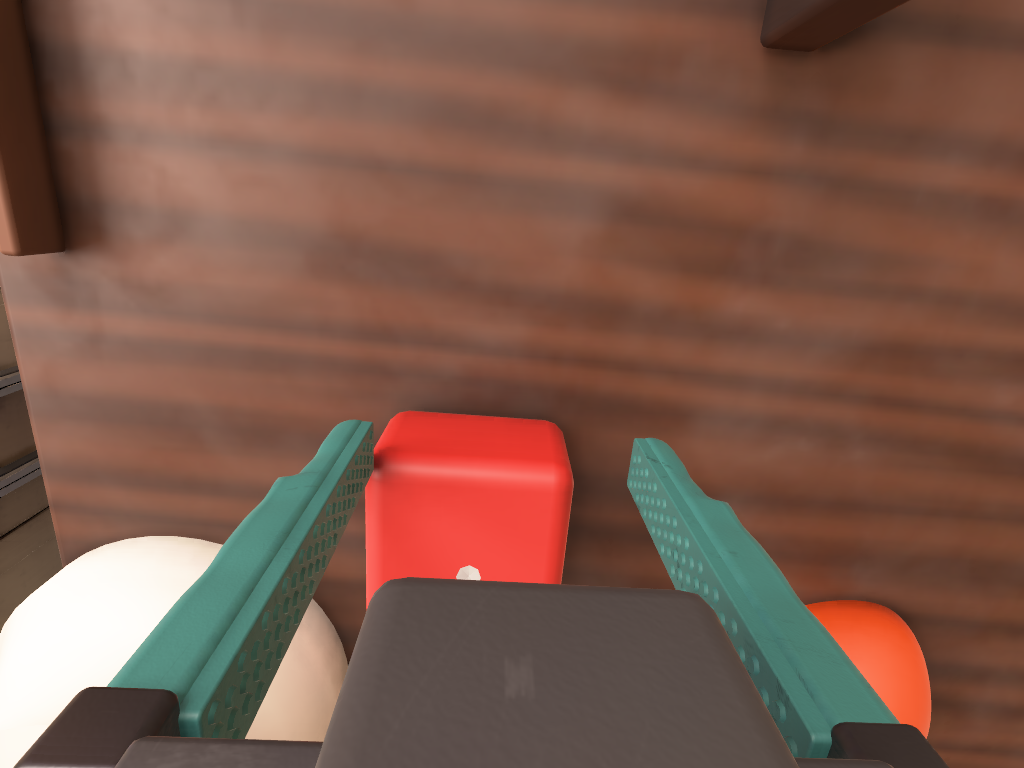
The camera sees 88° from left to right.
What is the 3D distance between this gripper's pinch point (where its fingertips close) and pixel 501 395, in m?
0.05

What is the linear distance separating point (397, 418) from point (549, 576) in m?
0.08

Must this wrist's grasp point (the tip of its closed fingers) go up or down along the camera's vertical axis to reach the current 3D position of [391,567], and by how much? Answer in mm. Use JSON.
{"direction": "down", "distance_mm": 40}

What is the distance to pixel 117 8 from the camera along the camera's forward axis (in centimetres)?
17.1

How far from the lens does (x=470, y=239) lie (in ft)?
0.64

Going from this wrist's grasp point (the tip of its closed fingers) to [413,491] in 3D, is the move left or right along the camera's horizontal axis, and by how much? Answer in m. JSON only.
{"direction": "left", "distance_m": 0.029}

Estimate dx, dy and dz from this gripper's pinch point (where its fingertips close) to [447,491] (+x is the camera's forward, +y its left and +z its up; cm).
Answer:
(0.3, 1.8, -1.3)

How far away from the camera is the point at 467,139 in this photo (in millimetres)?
184

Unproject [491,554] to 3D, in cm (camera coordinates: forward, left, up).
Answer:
(17.8, 0.7, -5.7)

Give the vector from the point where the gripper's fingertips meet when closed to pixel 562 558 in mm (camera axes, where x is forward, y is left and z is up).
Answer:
(15, -20, -38)

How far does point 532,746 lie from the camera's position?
0.109 feet

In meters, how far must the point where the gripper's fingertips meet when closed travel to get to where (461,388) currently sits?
0.05

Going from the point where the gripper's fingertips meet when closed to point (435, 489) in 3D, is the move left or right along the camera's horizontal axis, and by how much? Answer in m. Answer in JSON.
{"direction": "left", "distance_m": 0.022}

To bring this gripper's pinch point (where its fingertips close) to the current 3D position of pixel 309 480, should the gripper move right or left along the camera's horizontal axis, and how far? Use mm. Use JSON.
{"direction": "left", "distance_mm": 45}

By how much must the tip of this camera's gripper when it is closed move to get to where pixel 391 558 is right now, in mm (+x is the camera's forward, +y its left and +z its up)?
(11, 38, -37)

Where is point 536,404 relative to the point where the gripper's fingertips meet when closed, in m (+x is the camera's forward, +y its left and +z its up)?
(0.047, -0.013, 0.014)

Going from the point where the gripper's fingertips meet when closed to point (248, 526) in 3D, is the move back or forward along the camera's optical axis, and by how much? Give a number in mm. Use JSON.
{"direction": "back", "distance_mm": 62}

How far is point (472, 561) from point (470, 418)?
5.3 centimetres

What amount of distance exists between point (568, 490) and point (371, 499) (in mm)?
64

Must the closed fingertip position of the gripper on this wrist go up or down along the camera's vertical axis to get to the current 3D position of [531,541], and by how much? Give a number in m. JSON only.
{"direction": "down", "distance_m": 0.030}
